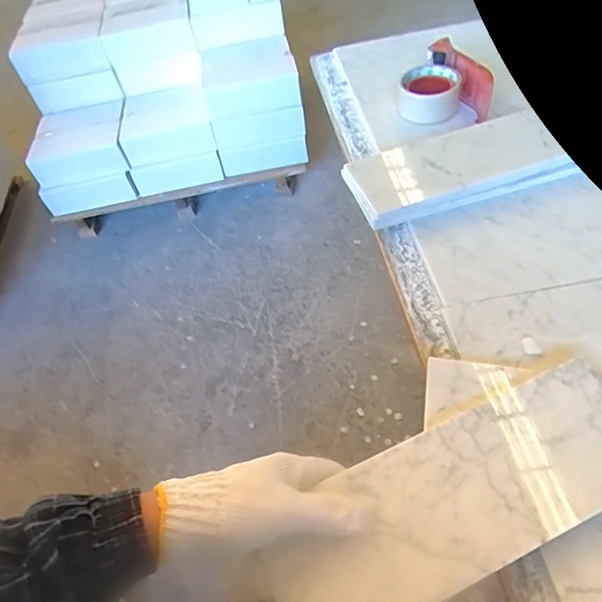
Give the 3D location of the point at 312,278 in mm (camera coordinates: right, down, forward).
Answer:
(39, -75, 1511)

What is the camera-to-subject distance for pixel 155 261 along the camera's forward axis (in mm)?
1596

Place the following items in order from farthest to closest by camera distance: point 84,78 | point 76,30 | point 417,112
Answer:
1. point 84,78
2. point 76,30
3. point 417,112

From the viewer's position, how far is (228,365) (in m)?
1.366

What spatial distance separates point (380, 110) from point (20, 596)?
65.0 cm

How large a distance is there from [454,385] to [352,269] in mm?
1104

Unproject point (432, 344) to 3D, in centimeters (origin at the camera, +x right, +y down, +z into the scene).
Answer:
(12.8, 4.3, 44.4)

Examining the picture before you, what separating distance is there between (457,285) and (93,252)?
162.7 centimetres

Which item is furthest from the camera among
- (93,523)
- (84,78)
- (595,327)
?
(84,78)

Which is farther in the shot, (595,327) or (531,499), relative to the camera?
(595,327)

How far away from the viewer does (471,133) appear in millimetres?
559

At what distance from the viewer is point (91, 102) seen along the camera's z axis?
173.8 centimetres

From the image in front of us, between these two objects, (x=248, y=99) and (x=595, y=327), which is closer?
(x=595, y=327)

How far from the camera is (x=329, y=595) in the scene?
30.6cm

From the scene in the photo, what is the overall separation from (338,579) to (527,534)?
5.29 inches

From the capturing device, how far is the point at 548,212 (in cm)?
50.9

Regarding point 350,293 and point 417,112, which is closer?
point 417,112

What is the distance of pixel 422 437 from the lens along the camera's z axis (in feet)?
1.187

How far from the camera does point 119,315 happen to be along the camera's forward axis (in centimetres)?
153.7

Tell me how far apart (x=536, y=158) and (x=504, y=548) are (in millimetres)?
420

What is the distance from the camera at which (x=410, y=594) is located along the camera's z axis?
0.988 feet

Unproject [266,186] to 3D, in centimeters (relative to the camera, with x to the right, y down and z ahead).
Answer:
(-12.9, -42.9, 170.2)

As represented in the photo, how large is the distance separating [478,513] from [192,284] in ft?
4.399
